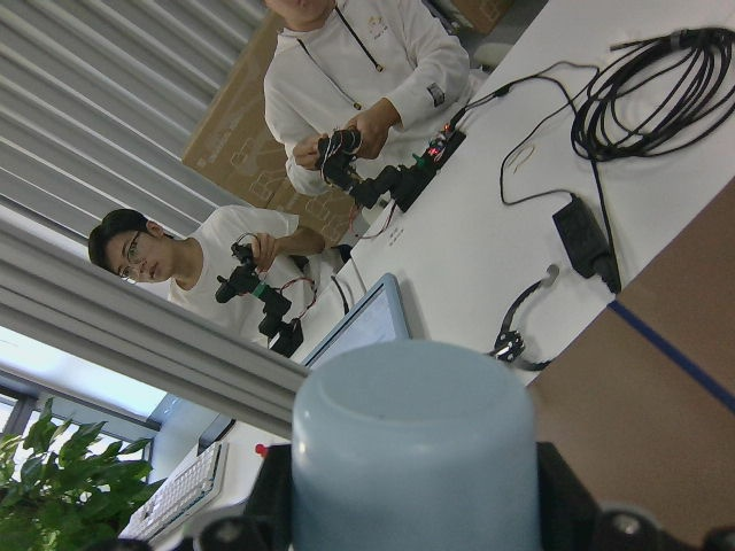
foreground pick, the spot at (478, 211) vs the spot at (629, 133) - the spot at (629, 133)
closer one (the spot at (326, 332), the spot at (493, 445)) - the spot at (493, 445)
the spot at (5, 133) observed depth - 292 cm
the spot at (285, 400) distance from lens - 46 cm
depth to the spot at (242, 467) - 112 cm
